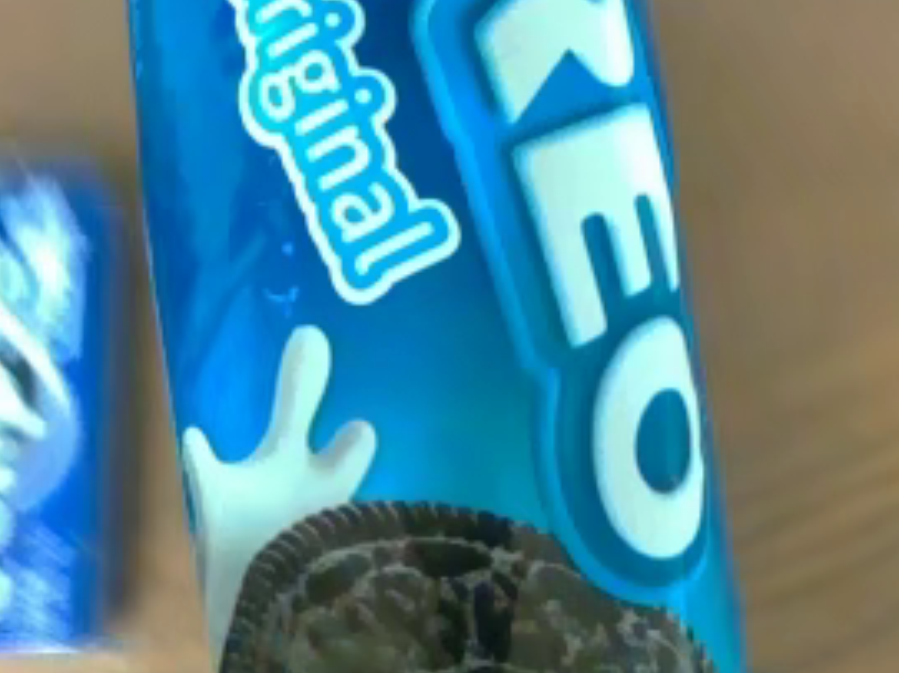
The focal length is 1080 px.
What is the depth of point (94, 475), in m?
0.177
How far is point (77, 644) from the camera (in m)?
0.170
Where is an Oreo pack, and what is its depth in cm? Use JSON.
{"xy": [452, 485], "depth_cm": 7.2}
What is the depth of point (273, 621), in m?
0.074
